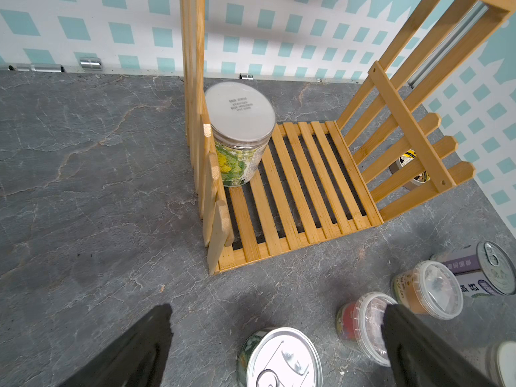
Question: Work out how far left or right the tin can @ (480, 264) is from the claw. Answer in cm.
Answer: Roughly 29.8 cm right.

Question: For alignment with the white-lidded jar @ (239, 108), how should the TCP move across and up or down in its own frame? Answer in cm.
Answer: Go 4.0 cm left and 5.4 cm up.

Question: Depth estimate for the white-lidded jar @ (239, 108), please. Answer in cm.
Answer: Roughly 25.4 cm.

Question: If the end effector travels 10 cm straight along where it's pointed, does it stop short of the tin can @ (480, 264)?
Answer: yes

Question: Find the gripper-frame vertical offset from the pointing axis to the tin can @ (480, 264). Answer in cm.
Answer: You'd move 14.4 cm down.

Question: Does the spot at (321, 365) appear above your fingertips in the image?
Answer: No.

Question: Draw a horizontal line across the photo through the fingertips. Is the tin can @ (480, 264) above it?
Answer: Yes.

